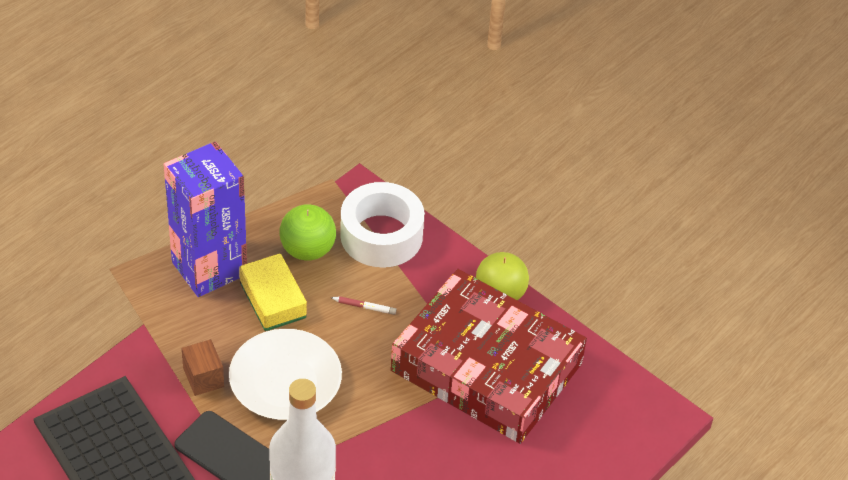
distance from camera to the sponge near (272, 292)? Give it in m. A rough figure will do. Number only.
2.5
Between the block near (203, 367) and the bottle near (302, 440), how far is it? Give it in m. A rough figure will do. Number only.
0.3
1 m: is the bottle near (302, 440) farther than that from the camera? (Y/N)
Y
